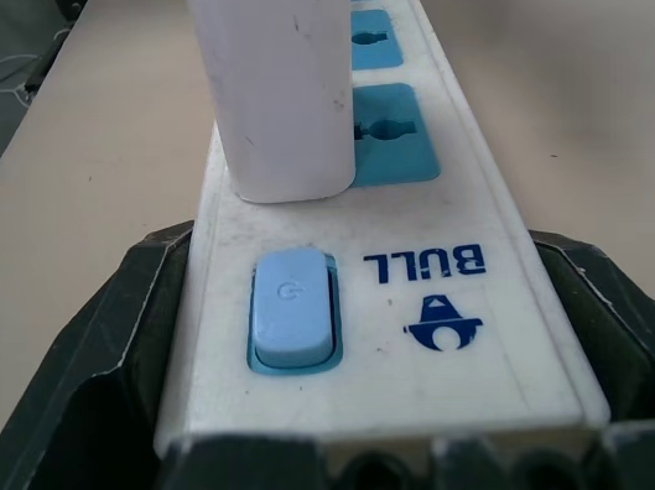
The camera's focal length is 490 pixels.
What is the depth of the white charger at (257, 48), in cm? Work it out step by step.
True span ≈ 2.2 cm
Opposite edges: (201, 50), (351, 45)
Span in pixels = √((351 - 201)² + (50 - 45)²) = 150 px
Depth = focal length × true span / span in pixels = 490 × 2.2 / 150 = 7.2 cm
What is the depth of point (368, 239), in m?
0.078
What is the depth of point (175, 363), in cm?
6.7
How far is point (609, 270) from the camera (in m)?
0.071
